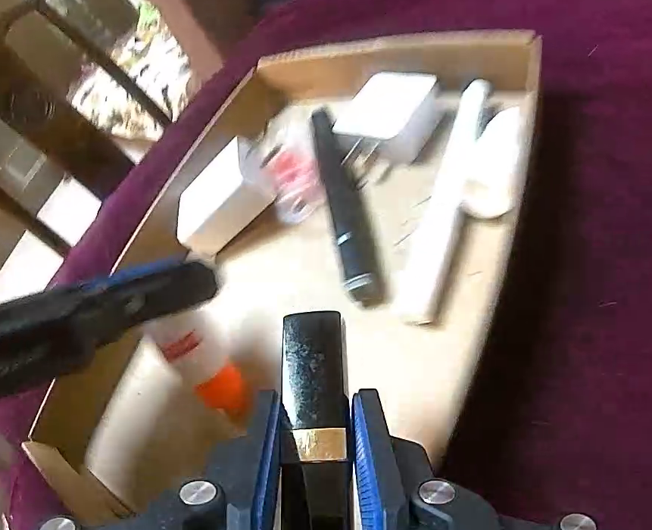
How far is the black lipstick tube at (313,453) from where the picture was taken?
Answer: About 0.103 meters
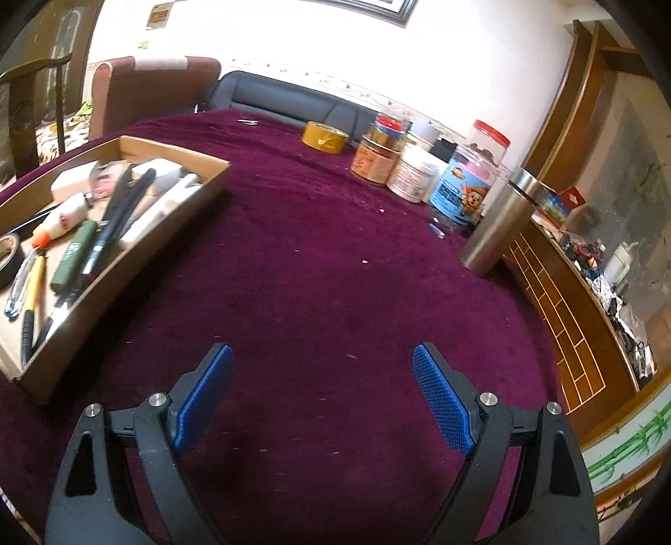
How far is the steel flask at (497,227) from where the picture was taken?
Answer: About 0.320 meters
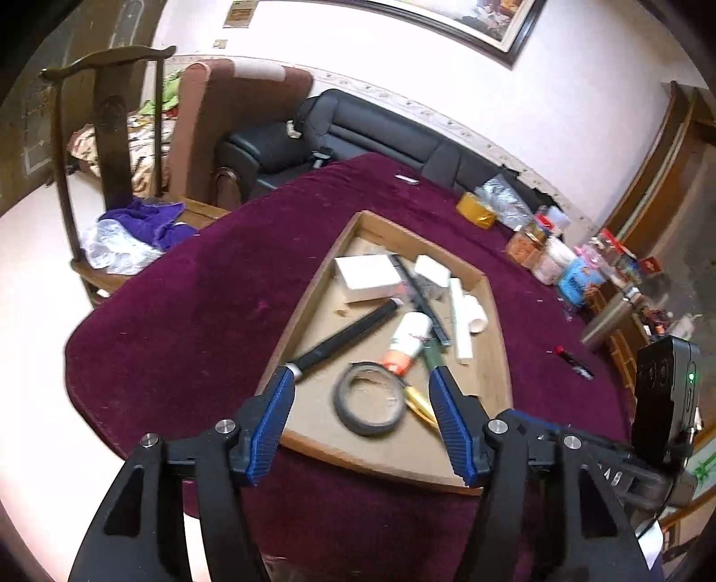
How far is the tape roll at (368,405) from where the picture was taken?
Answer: About 0.203 meters
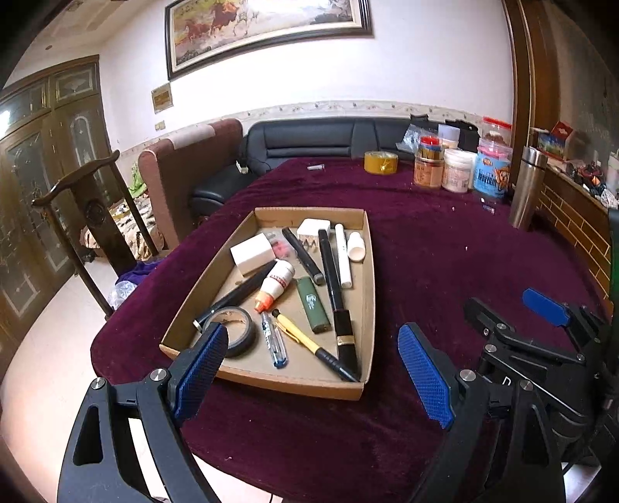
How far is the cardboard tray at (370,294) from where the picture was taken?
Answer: About 0.248 meters
